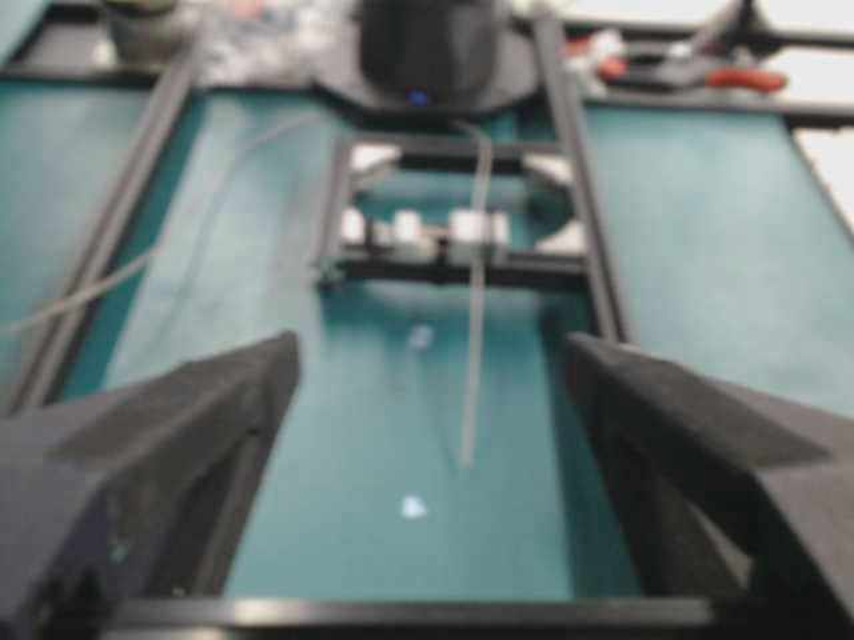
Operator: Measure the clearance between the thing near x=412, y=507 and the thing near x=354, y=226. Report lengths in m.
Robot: 0.16
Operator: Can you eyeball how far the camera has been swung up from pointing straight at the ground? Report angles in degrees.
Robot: 49
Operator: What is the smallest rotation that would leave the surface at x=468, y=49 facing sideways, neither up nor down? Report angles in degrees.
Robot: 2
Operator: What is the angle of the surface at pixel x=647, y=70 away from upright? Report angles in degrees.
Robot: 82
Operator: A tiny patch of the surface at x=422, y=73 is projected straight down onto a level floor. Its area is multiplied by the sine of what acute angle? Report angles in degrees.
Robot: 2
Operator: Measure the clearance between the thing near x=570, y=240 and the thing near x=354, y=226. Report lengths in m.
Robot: 0.10
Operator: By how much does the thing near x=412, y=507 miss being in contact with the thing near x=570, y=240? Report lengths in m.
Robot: 0.18
